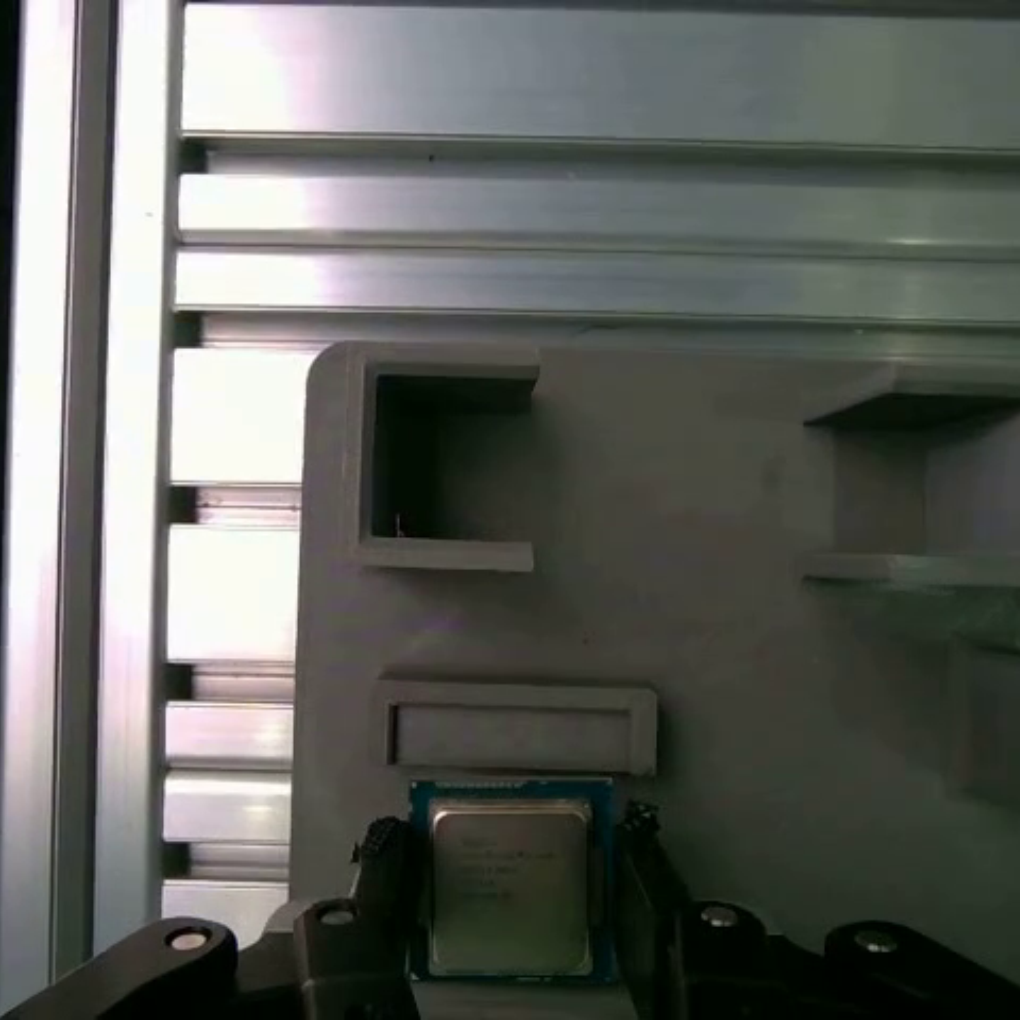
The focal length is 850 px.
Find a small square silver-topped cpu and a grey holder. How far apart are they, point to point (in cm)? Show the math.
Small square silver-topped cpu: at (508, 859), depth ≈ 15.2 cm
Grey holder: at (953, 457), depth ≈ 17.0 cm
Offset in the image plane ≈ 11.8 cm
Depth offset = 17.0 − 15.2 = 1.8 cm
Distance = √(offset in the image plane² + depth offset²) = √(11.8² + 1.8²) = 11.9 cm
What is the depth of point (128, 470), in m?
0.192
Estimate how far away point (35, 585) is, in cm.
19.0
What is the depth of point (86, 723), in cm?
19.3
